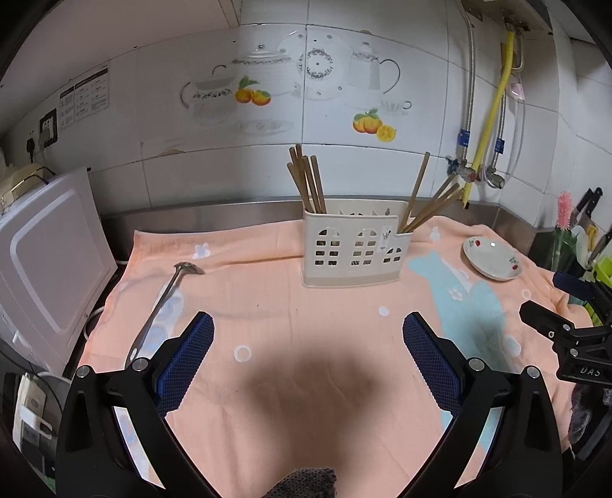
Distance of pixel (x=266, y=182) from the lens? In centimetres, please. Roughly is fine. 45
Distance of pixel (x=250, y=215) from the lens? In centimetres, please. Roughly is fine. 46
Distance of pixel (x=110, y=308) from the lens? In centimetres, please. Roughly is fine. 30
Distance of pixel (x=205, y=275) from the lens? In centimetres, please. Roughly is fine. 41
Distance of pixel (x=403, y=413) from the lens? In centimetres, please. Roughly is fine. 22
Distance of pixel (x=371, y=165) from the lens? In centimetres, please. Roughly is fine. 47
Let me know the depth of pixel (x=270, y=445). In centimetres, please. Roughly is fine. 19
